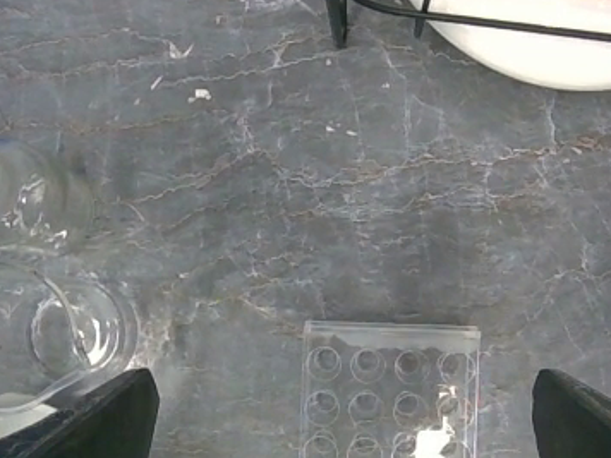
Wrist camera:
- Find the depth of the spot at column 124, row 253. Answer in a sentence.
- Looking through the camera, the spot at column 124, row 253 is about 328 mm away.
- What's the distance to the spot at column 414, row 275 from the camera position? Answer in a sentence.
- The scene depth at the spot at column 414, row 275 is 316 mm.
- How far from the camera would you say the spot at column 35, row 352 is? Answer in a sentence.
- The spot at column 35, row 352 appears at a camera distance of 324 mm.
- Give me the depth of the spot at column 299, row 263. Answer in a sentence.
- The distance from the camera to the spot at column 299, row 263 comes out to 321 mm.
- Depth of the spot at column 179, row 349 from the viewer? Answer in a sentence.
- Looking through the camera, the spot at column 179, row 349 is about 320 mm away.
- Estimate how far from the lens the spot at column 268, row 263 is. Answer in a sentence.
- In camera coordinates, the spot at column 268, row 263 has a depth of 322 mm.
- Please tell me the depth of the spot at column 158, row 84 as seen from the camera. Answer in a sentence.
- Measured from the camera, the spot at column 158, row 84 is 338 mm away.
